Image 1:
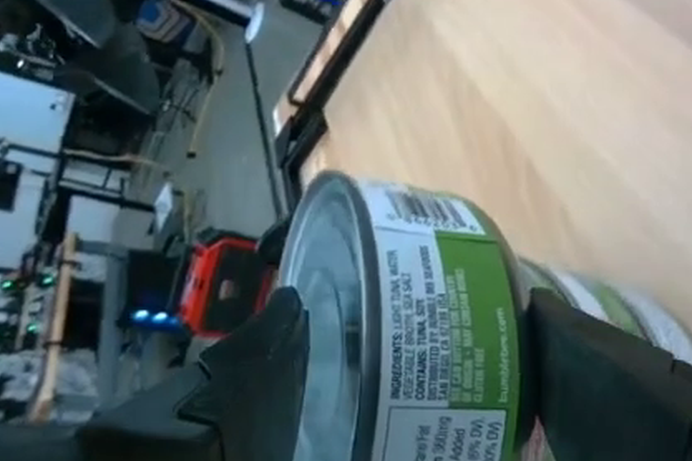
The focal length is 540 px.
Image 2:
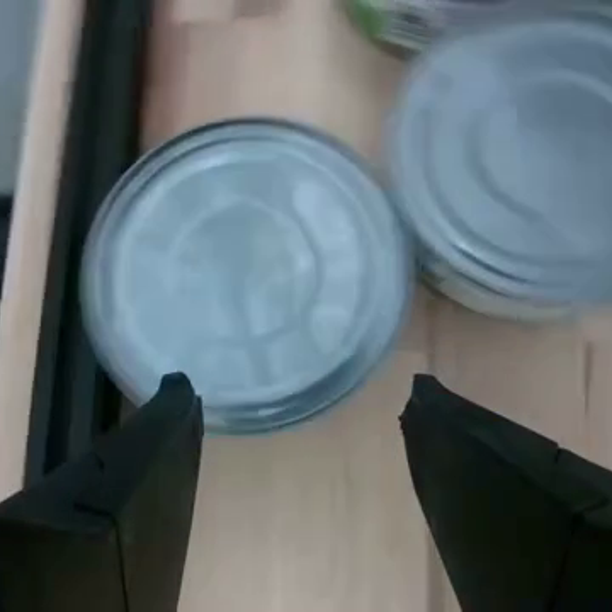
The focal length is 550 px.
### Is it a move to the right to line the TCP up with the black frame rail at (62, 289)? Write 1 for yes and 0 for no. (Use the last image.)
0

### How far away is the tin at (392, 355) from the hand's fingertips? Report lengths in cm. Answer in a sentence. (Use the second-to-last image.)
The tin at (392, 355) sits 2.1 centimeters from the gripper's fingertips.

